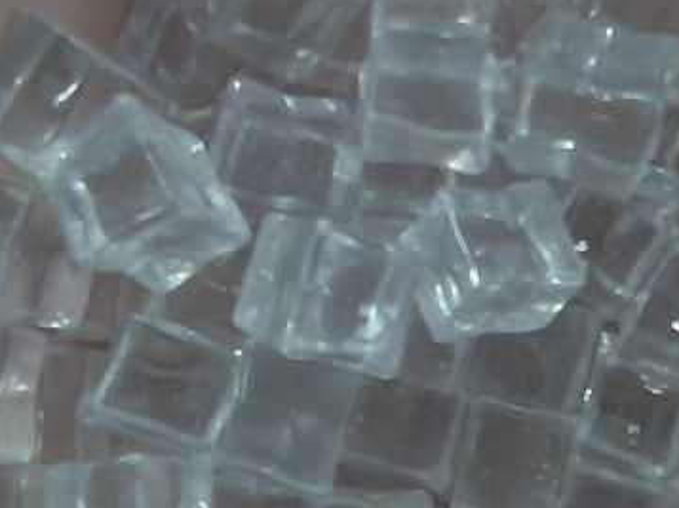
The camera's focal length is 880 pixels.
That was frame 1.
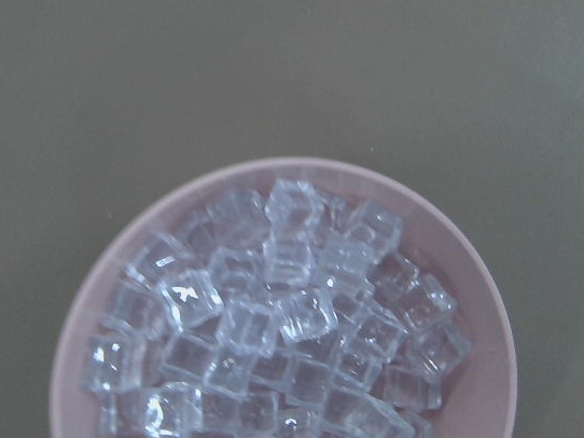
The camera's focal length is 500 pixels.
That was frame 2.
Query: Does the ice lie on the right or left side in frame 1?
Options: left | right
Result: right
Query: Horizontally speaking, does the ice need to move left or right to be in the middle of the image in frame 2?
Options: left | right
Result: right
